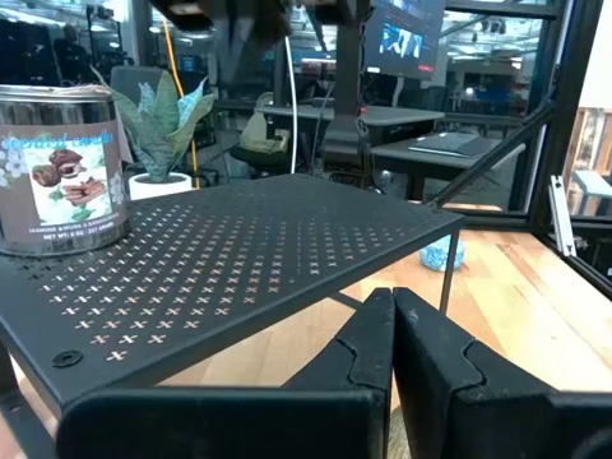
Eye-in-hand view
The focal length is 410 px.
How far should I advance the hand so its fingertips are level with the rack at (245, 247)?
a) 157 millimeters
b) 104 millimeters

a) 157 millimeters

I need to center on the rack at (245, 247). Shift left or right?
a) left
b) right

a) left

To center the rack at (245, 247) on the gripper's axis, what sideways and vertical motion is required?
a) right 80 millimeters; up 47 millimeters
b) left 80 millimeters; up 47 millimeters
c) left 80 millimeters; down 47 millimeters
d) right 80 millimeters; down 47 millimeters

c) left 80 millimeters; down 47 millimeters

